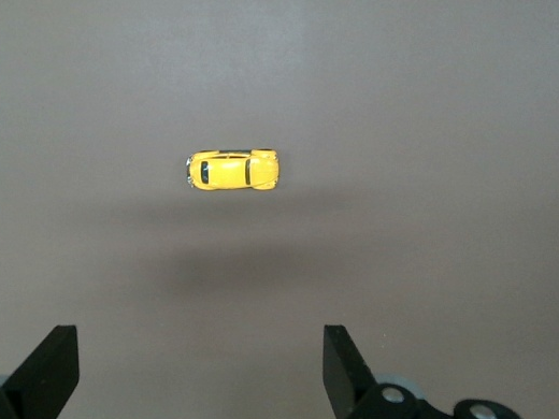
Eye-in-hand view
Question: From the jaws, how far left or right is the car?
Answer: 1.6 cm to the right

Question: How far ahead, along the approach direction, is the car from the gripper fingers?
Answer: 31.8 cm

